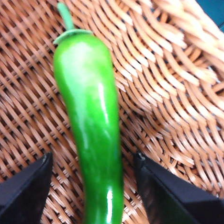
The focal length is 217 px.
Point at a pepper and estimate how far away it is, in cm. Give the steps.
Location: (90, 128)
Endpoints: (69, 119), (118, 111)
Size in pixels = sqrt((118 - 69)^2 + (119 - 111)^2) = 50 px
Actual size: about 2.8 cm
Distance = focal length * actual size / size in pixels = 217 * 2.8 / 50 = 12.2 cm
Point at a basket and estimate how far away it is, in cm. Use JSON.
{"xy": [9, 95], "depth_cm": 14.1}
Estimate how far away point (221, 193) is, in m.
0.129
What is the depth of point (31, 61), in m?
0.142
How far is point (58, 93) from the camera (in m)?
0.144
